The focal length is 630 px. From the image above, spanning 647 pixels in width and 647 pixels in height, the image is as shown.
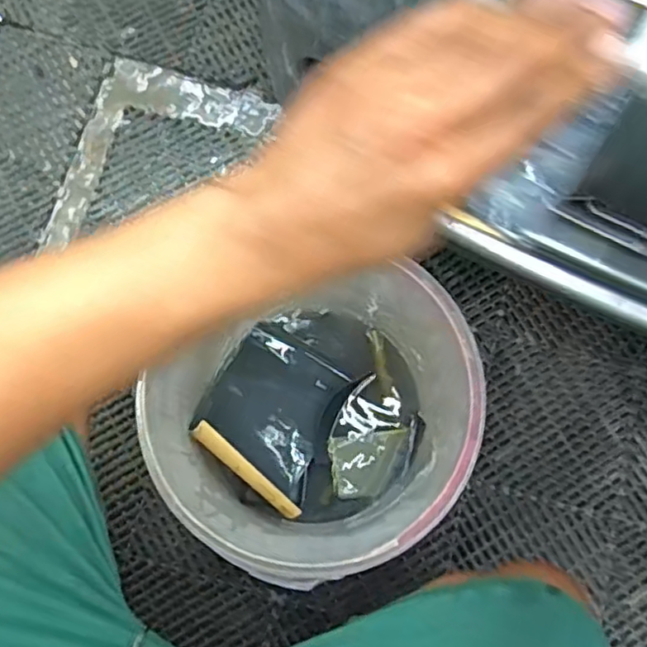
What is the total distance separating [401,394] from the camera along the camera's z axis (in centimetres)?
74.9

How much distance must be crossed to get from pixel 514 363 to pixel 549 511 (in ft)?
0.65

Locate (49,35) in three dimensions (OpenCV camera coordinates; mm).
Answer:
(-421, -442, 972)

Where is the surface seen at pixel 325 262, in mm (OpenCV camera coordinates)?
(1, -28, 286)

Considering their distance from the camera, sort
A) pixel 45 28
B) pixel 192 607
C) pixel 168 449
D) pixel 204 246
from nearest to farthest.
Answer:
pixel 204 246
pixel 168 449
pixel 192 607
pixel 45 28

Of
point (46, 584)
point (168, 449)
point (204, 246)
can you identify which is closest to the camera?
point (204, 246)

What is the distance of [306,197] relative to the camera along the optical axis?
27.5 centimetres

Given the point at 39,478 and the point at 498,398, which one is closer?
the point at 39,478

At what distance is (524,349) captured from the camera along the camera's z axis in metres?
0.86

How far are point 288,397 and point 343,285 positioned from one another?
0.15 meters

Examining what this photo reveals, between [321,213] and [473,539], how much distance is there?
65.7 centimetres

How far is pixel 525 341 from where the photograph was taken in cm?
86.5

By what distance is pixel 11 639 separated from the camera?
1.498 ft

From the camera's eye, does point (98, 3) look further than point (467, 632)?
Yes

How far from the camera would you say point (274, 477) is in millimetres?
727

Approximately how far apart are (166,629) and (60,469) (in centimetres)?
38.2

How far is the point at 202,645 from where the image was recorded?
0.79 meters

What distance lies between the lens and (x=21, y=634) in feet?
1.51

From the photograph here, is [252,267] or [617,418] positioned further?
[617,418]

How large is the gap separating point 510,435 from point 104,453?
0.54m

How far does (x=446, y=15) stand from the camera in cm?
26.8

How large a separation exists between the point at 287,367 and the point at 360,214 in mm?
513

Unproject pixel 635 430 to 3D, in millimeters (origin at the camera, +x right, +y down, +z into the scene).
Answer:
(421, 145, 851)
